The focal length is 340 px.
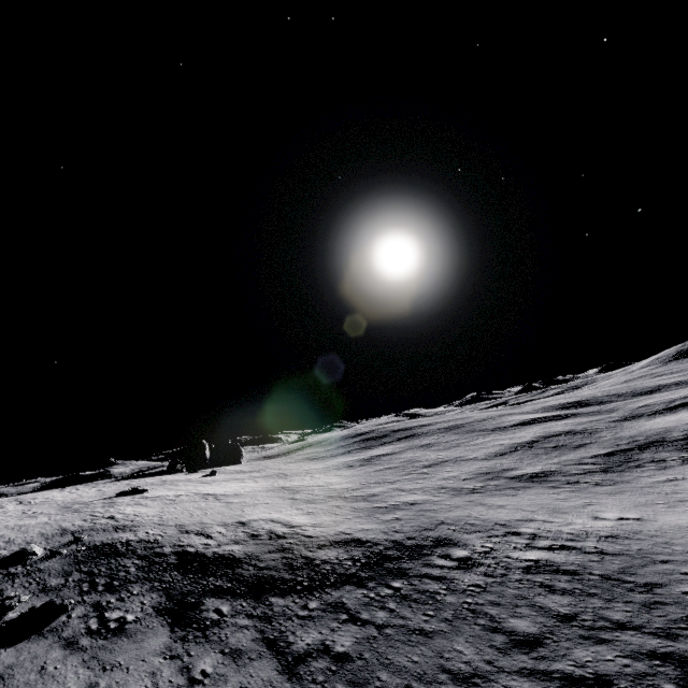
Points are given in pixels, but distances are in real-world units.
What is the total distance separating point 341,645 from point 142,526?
22108 millimetres

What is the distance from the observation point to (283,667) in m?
12.8

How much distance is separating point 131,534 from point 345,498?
1825 centimetres

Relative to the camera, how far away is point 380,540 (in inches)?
882

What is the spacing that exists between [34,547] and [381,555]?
77.5 feet

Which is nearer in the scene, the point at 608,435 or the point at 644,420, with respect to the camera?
the point at 608,435

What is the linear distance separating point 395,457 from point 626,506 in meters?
41.9

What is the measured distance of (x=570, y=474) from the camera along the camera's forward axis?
29.3m

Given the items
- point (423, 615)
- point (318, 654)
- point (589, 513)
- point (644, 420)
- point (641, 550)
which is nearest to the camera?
point (318, 654)

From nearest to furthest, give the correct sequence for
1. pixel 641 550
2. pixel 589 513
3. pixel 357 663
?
1. pixel 357 663
2. pixel 641 550
3. pixel 589 513

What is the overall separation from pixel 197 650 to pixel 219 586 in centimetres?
486

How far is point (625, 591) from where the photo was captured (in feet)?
42.8

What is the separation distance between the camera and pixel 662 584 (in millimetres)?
12969

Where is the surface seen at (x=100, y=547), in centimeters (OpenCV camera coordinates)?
(-1708, 1429, 2412)

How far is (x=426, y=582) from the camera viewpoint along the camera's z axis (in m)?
16.6

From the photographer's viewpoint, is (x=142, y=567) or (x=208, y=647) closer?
(x=208, y=647)

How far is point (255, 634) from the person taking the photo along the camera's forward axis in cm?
1482

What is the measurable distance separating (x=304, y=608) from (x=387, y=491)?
64.1 ft

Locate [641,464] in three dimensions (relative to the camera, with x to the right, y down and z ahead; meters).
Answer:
(24.22, 9.85, 28.03)

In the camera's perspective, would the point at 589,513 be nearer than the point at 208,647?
No

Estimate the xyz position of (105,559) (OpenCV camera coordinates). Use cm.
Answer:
(-1556, 1409, 2248)

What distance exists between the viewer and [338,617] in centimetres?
1512

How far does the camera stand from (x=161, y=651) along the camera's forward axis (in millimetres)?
14406
